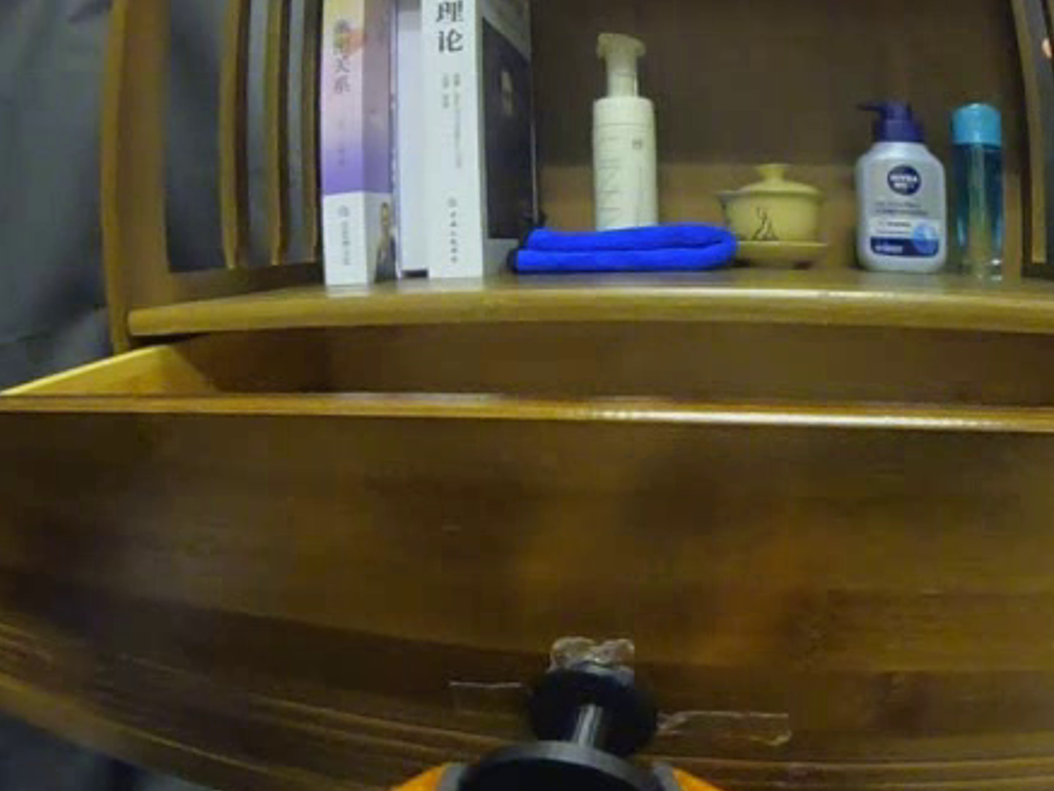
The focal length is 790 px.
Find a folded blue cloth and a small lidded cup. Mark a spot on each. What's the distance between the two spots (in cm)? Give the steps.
Folded blue cloth: at (625, 252), depth ≈ 46.8 cm
Small lidded cup: at (775, 213), depth ≈ 50.5 cm
Offset in the image plane ≈ 11.7 cm
Depth offset = 50.5 - 46.8 = 3.7 cm
Distance = sqrt(offset in the image plane^2 + depth offset^2) = sqrt(11.7^2 + 3.7^2) = 12.3 cm
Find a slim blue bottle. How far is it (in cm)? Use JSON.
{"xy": [978, 184], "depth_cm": 47.3}
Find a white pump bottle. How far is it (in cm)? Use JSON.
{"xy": [625, 141], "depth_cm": 49.9}
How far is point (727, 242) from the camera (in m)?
0.469
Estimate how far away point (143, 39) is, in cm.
30.1
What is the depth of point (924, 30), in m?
0.506
